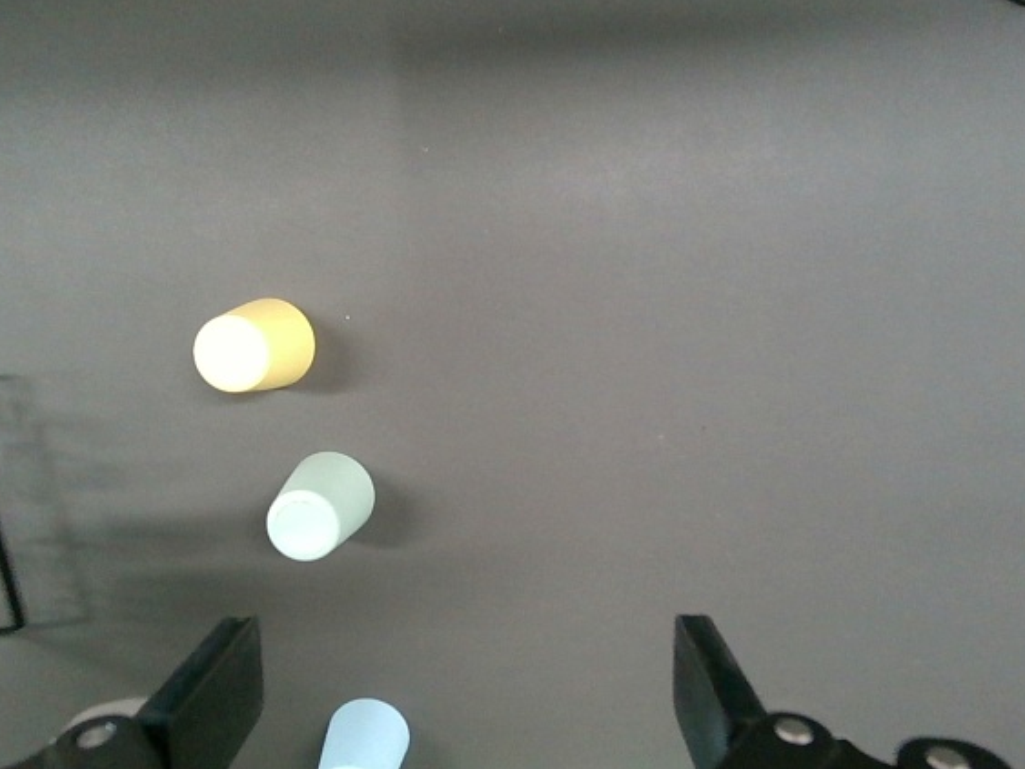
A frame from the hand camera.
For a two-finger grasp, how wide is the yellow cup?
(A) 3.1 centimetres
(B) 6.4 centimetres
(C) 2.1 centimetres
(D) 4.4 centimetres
(B) 6.4 centimetres

